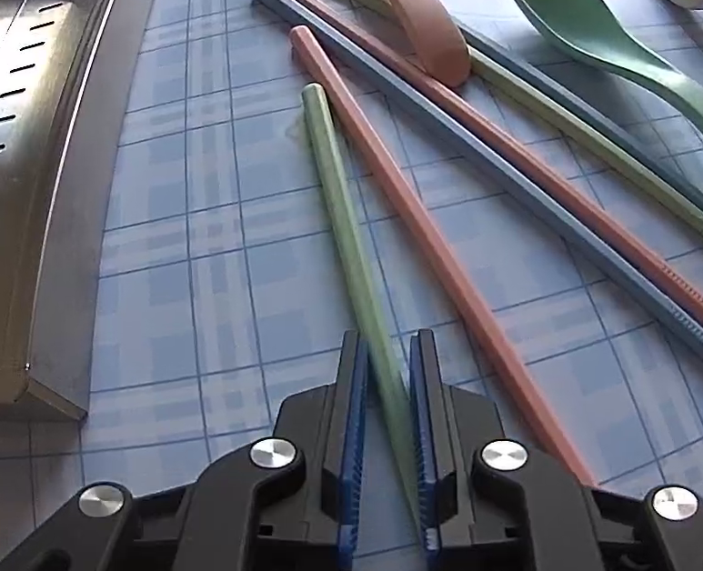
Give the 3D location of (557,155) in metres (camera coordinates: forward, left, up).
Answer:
(0.160, -0.063, 0.039)

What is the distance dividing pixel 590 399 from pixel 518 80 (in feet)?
0.34

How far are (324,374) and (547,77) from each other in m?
0.12

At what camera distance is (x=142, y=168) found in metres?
0.17

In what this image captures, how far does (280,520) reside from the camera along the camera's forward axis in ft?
0.24

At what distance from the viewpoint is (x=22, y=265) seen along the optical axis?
107mm

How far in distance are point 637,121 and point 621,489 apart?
12.0cm

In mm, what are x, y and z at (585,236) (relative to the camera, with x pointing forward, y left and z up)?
(142, -63, 12)

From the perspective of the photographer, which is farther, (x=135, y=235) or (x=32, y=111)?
(x=32, y=111)

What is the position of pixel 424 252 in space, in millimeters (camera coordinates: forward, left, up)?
(149, -19, 9)

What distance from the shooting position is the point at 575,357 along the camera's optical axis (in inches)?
5.18

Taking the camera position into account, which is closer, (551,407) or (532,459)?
(532,459)

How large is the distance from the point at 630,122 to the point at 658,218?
0.130 feet

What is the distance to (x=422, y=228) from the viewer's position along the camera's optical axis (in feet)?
0.48

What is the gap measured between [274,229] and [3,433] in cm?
9.8

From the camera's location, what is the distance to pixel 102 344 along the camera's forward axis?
0.14 metres

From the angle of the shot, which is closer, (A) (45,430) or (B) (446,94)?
(A) (45,430)

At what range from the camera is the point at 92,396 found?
0.442 ft

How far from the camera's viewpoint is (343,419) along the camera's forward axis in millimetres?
91

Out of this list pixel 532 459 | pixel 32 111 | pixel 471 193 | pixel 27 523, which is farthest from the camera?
pixel 32 111

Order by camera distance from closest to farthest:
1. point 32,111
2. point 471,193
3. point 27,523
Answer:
point 27,523, point 471,193, point 32,111

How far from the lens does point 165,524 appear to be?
7.3cm

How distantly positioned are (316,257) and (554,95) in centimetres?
9.4
